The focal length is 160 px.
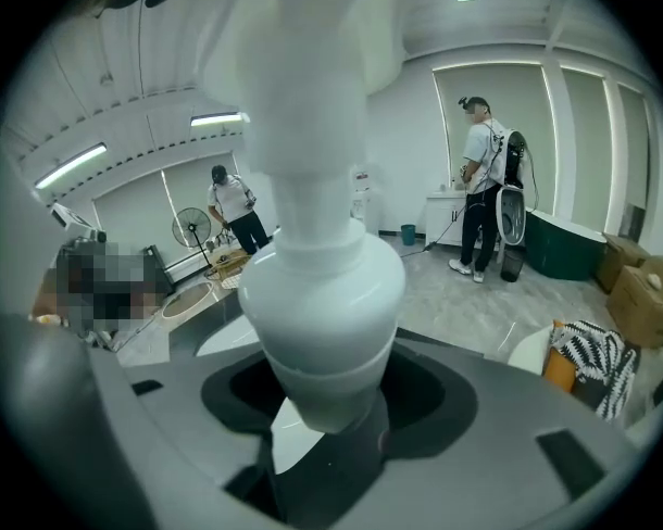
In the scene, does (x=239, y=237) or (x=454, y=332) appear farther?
(x=239, y=237)

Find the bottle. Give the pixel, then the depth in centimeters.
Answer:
(322,299), 4.3 centimeters

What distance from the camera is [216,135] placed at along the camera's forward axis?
2.715 meters

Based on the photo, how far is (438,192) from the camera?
1663 millimetres

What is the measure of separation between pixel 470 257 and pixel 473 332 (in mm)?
874

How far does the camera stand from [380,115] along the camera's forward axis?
6.176ft

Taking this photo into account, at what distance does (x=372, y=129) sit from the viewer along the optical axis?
6.818ft

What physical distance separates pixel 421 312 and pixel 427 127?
235.1cm

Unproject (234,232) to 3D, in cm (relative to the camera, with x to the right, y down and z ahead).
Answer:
(-141.0, -45.6, 215.8)

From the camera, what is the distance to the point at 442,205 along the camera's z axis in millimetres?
1616

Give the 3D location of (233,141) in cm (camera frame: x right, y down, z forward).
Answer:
(-248.9, -306.2, 315.2)

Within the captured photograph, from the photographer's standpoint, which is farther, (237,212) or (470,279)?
(237,212)

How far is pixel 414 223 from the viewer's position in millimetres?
2368

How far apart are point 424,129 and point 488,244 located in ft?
5.729

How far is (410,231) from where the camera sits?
85.76 inches

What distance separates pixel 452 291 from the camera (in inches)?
51.12

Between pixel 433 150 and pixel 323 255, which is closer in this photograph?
pixel 323 255

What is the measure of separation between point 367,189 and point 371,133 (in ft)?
3.069
